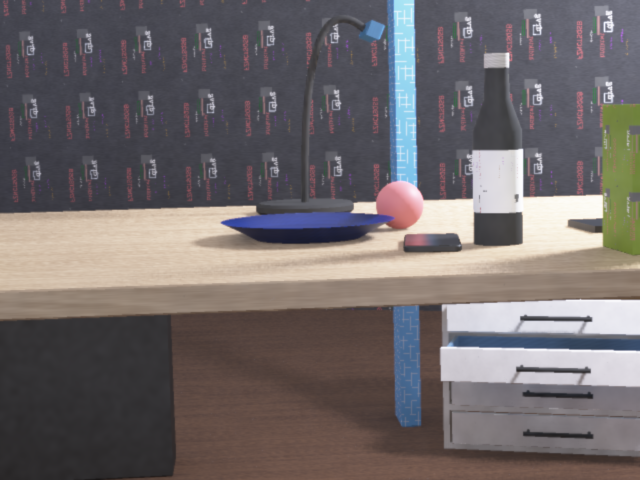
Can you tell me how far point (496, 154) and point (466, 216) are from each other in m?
0.433

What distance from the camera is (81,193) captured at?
5.265 metres

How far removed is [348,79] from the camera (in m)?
4.929

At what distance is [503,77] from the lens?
4.841 ft

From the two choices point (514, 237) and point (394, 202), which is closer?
point (514, 237)

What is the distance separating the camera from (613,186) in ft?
4.615

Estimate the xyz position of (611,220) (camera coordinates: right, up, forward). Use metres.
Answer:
(0.336, 0.022, 1.417)

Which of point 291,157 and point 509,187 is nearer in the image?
point 509,187

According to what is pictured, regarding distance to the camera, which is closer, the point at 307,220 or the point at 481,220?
the point at 481,220

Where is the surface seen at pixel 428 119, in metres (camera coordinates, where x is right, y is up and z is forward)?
(0.430, 0.477, 4.868)

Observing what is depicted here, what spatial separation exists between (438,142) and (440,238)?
3398 mm

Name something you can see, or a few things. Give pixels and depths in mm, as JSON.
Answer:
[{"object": "phone", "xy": [432, 243], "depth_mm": 1453}, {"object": "plate", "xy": [307, 222], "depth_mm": 1718}]

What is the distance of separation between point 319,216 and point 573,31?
321.2cm

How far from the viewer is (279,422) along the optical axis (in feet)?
10.584

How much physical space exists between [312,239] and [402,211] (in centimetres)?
18.9

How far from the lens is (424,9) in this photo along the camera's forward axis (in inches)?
189.96

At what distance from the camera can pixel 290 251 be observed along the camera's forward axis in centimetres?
148.0

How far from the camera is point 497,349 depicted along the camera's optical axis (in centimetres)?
270.7
